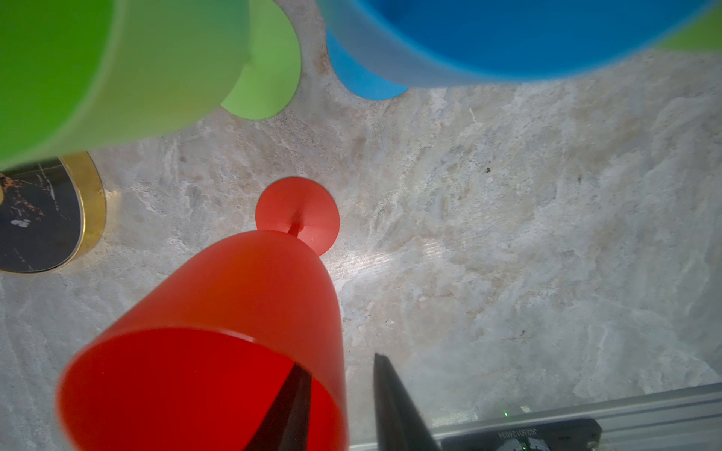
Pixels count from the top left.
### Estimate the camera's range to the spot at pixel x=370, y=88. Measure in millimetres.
About 186 mm.

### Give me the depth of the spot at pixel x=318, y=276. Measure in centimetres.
About 10.2 cm.

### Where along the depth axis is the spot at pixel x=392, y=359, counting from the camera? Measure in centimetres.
About 29.0 cm.

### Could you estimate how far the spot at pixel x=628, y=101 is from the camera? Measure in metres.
About 0.190 m.

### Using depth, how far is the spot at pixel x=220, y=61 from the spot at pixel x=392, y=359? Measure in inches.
About 11.9 in.

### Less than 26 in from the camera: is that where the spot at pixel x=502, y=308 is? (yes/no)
Yes.

